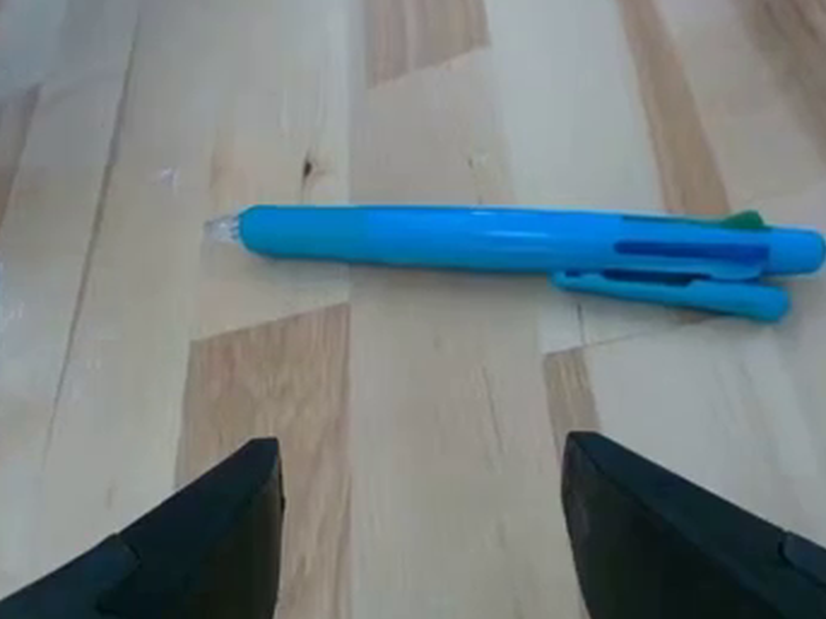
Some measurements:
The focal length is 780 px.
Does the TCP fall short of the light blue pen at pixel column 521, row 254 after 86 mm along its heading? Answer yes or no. No
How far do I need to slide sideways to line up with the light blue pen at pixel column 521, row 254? Right 0.024 m
